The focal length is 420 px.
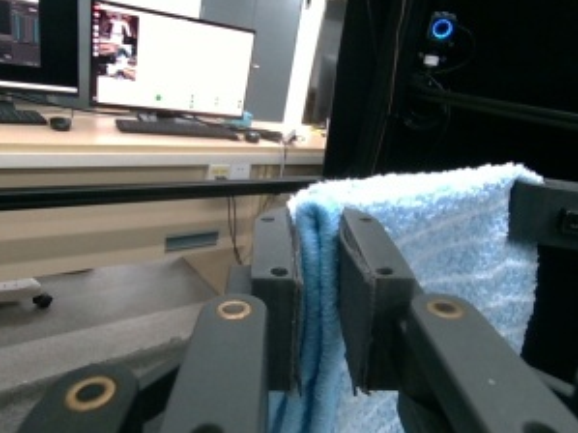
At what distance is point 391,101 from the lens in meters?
1.323

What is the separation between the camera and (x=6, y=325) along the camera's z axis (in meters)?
1.418

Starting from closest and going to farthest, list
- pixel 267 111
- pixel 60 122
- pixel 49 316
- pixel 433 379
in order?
1. pixel 433 379
2. pixel 60 122
3. pixel 49 316
4. pixel 267 111

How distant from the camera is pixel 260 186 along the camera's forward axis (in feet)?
3.899

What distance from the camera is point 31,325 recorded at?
144.2cm

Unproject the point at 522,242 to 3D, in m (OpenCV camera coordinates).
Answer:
(0.095, 0.011, 0.175)

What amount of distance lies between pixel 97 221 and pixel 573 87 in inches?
53.00

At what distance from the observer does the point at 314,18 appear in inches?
174.93

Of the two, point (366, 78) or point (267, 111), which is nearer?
point (366, 78)

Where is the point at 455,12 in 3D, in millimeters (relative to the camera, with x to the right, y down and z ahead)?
(491, -605, 1264)

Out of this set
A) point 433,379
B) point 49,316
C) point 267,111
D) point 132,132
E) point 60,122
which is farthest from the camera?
point 267,111

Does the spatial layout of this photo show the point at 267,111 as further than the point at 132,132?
Yes

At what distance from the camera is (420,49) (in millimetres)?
1306

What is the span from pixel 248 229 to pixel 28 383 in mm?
882

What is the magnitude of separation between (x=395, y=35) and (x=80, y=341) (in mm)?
1435

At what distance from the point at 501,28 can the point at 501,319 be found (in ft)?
4.077

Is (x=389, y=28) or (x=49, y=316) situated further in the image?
(x=49, y=316)

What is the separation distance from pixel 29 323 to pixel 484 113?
1.664m

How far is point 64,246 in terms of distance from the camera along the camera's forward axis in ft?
4.023

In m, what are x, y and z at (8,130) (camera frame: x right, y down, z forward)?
(-0.779, -0.239, 1.118)

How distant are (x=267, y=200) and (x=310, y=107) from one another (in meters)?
3.258

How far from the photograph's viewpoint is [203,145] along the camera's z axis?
1.381 metres

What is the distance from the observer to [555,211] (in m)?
0.168
